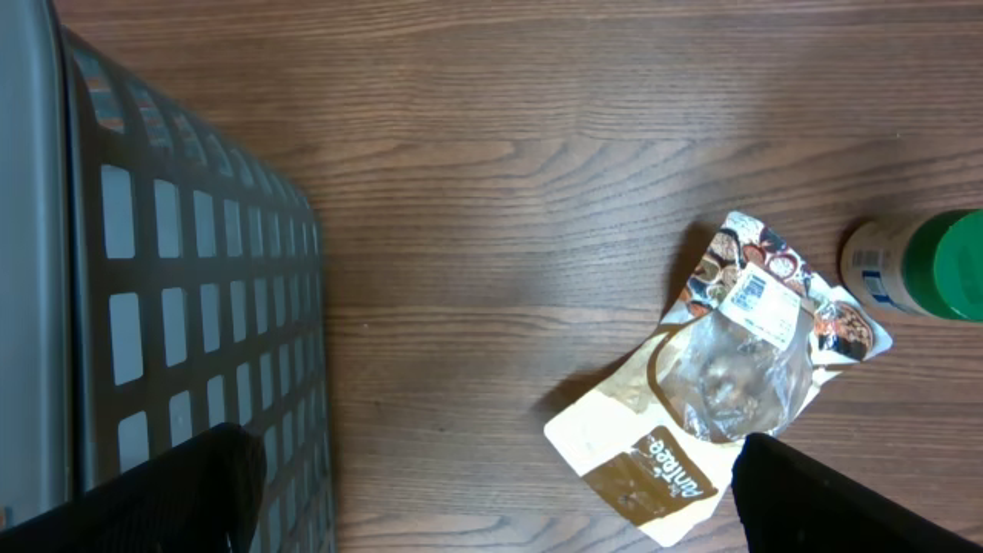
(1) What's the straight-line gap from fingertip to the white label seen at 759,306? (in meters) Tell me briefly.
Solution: Around 0.282 m to the white label seen at 759,306.
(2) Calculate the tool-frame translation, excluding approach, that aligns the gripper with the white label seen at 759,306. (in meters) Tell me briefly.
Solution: Shift 0.171 m right and 0.084 m down.
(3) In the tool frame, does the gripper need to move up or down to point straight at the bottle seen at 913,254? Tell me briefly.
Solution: It's down.
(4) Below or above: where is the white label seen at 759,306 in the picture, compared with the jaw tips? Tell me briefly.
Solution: The white label seen at 759,306 appears above the jaw tips in the picture.
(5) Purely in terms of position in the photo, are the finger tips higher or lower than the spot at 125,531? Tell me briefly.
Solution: The finger tips are higher in the photo.
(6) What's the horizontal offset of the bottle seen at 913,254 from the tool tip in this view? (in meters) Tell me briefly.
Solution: About 0.248 m right.
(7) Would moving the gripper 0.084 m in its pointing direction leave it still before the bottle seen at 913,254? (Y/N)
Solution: Y
